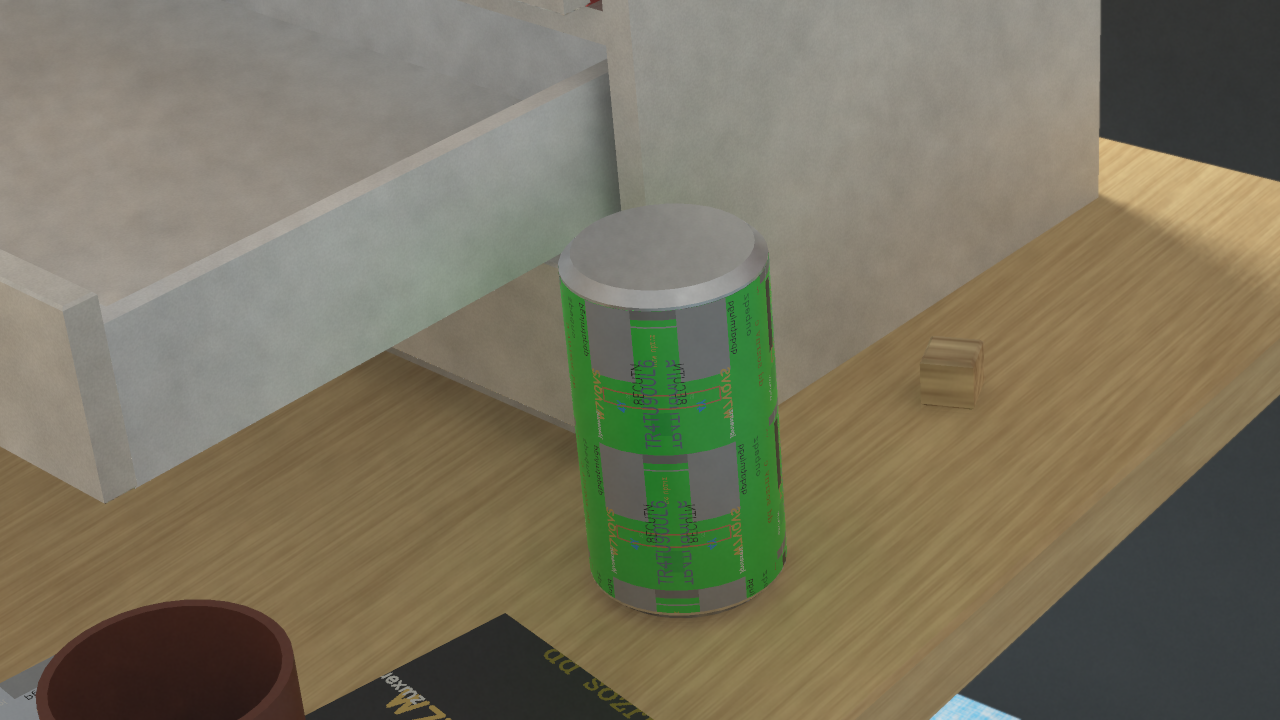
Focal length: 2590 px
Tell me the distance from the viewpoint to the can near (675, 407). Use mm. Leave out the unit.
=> 801
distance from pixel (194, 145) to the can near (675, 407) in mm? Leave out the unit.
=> 259
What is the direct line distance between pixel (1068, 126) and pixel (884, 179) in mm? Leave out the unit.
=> 120
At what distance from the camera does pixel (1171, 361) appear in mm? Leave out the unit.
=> 961
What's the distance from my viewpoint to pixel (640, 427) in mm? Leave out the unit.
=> 806
